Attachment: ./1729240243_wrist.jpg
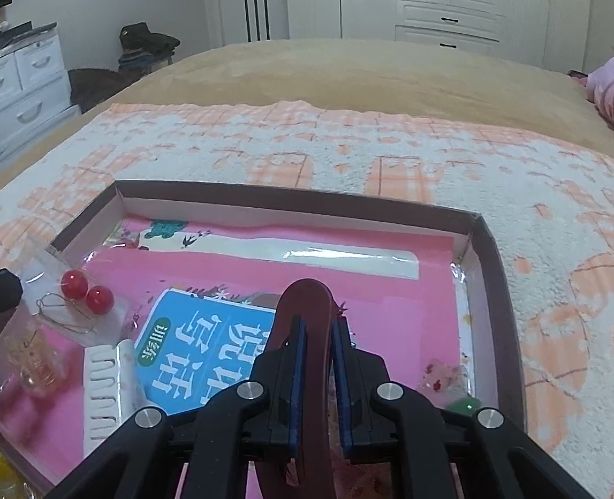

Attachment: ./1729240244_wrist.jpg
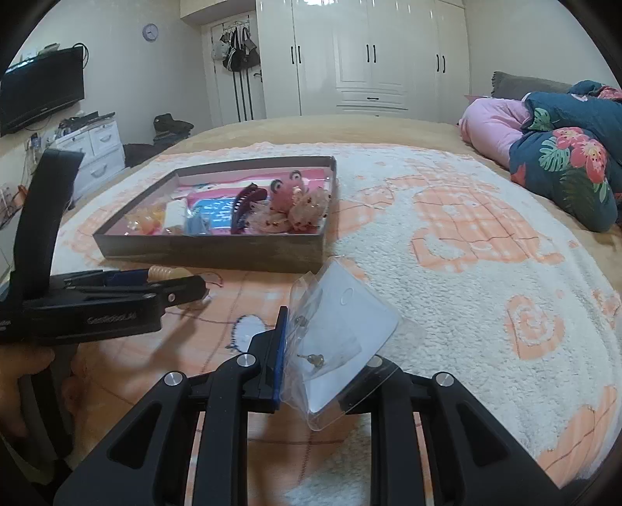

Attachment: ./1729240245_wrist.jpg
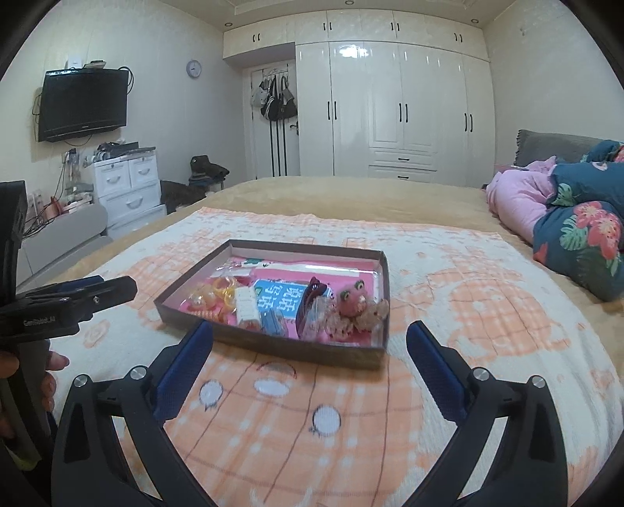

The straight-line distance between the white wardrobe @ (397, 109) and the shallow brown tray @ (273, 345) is 2.762 m.
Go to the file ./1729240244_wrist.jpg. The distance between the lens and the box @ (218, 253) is 0.200 m.
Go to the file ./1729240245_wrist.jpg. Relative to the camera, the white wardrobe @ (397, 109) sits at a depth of 2.153 m.
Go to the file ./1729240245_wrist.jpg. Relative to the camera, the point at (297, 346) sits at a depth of 0.231 m.
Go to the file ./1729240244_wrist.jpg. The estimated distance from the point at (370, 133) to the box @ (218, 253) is 0.790 m.
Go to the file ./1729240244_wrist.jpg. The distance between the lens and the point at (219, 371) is 0.069 m.
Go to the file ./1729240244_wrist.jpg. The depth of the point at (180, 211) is 0.234 m.
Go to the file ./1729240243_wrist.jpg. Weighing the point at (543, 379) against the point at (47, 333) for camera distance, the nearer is the point at (543, 379).
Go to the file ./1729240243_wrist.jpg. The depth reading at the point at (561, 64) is 1.662 m.
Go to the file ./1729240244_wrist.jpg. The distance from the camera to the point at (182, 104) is 2.177 m.
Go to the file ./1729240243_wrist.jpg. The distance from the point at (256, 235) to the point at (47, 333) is 0.180 m.
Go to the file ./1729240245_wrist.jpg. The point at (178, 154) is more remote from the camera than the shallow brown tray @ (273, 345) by 1.774 m.
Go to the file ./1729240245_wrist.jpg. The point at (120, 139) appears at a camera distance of 1.152 m.
